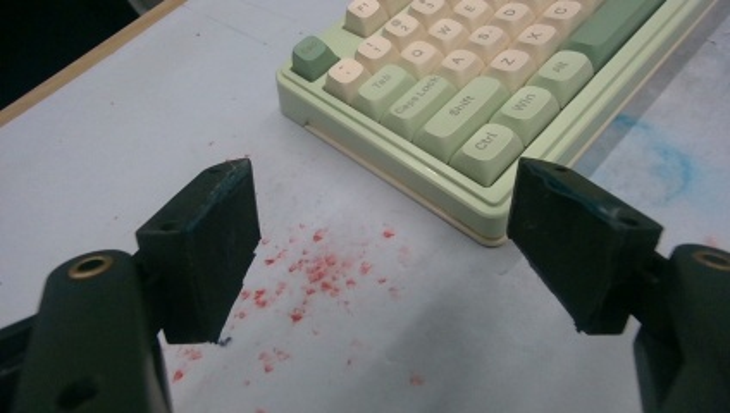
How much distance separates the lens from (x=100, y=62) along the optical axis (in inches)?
13.06

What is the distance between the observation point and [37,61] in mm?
1303

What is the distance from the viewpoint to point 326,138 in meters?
0.196

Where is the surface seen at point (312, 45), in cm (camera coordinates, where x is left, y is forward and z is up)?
(2.6, 18.3, 8.0)

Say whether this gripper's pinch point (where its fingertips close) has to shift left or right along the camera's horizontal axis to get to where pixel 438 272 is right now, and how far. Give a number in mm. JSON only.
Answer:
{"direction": "right", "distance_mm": 23}

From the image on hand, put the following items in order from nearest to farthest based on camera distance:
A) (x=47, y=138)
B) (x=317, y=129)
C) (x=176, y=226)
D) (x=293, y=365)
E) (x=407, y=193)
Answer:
(x=176, y=226) → (x=293, y=365) → (x=407, y=193) → (x=317, y=129) → (x=47, y=138)

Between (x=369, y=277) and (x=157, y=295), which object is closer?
(x=157, y=295)

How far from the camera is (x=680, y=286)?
6.5cm

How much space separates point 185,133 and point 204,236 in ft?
0.619

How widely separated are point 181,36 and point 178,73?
55mm

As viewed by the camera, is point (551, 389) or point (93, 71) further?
point (93, 71)

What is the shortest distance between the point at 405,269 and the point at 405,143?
1.99 inches

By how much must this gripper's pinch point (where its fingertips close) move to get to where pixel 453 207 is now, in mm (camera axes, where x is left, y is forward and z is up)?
(-29, 35, -5)

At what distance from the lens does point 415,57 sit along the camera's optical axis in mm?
169

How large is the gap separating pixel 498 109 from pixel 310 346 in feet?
0.386

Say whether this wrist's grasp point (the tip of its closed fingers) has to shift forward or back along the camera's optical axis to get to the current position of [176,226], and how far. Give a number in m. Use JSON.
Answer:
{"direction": "back", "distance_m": 0.035}

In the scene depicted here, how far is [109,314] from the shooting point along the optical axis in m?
0.060

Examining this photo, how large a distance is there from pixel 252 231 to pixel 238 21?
26.6 cm

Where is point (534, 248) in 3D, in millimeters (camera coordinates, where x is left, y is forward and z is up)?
(-44, 97, -11)

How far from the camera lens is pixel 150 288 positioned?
72 mm

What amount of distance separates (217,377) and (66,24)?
1.657 m

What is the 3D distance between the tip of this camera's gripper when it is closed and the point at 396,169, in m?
0.053

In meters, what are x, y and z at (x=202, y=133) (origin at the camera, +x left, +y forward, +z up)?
(0.103, 0.234, 0.046)

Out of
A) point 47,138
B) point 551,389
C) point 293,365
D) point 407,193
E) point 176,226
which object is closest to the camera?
point 176,226

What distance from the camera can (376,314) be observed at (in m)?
0.142

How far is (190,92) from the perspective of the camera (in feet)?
0.870

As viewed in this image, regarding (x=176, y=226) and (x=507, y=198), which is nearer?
(x=176, y=226)
